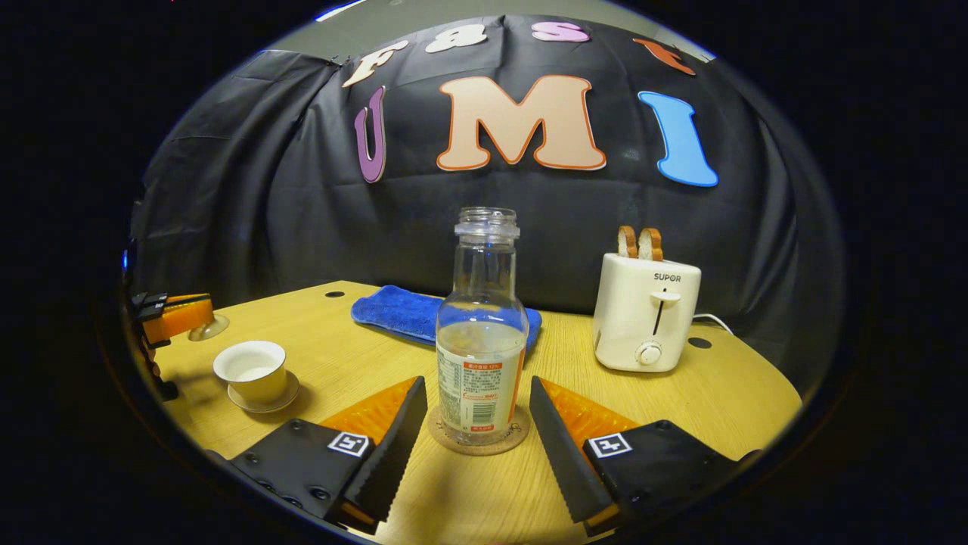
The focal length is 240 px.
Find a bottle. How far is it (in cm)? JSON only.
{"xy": [482, 319], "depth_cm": 13.5}
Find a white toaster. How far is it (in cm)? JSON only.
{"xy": [646, 288], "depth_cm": 23.9}
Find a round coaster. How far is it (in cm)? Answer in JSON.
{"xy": [499, 447], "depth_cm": 15.3}
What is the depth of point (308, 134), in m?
0.67
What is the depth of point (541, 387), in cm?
13.1
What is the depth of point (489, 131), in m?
0.47
